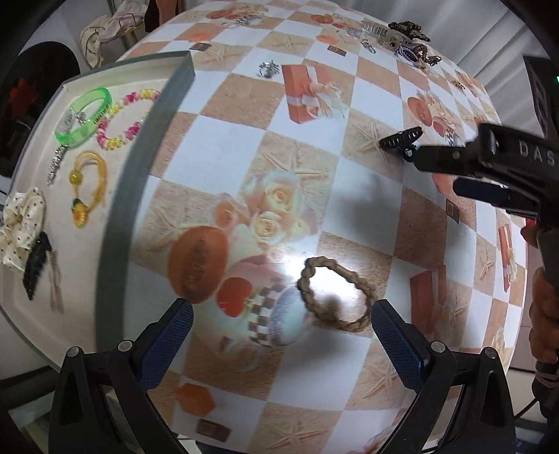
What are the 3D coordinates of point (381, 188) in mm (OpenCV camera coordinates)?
(85, -43, 166)

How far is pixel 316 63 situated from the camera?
188mm

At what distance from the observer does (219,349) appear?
0.129 meters

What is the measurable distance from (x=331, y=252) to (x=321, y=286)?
0.084 ft

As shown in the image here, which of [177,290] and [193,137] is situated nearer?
[177,290]

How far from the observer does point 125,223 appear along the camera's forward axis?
0.123 meters

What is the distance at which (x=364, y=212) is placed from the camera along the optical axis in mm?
160

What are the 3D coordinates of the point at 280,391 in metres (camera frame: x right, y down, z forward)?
(-0.001, 0.111, 0.128)

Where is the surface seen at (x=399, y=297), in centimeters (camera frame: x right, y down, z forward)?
(9.5, 4.8, 15.1)

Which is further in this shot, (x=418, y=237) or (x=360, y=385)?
(x=418, y=237)

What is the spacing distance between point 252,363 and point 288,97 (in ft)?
0.737

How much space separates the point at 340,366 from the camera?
5.36 inches

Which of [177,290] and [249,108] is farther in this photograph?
[249,108]

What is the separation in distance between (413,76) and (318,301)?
357 millimetres

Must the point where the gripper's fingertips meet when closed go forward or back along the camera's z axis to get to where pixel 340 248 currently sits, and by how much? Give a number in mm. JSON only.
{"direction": "forward", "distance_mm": 22}

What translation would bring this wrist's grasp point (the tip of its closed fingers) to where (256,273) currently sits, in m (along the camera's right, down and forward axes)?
(-0.016, -0.012, 0.011)

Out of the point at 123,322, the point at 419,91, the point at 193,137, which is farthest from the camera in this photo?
the point at 419,91

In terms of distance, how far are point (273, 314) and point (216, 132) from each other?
0.148 metres

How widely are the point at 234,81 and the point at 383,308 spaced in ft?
0.742

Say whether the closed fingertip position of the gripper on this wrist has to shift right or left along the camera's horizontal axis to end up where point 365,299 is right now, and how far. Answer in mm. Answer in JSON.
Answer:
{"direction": "right", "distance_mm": 63}

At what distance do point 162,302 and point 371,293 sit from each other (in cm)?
15.3

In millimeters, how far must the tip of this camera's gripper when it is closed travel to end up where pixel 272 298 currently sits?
13

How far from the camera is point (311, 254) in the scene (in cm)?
14.9

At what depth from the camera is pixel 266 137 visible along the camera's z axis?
6.33 inches

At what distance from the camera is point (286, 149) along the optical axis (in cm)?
16.1

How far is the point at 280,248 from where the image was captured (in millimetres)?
147

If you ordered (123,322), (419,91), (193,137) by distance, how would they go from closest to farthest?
1. (123,322)
2. (193,137)
3. (419,91)
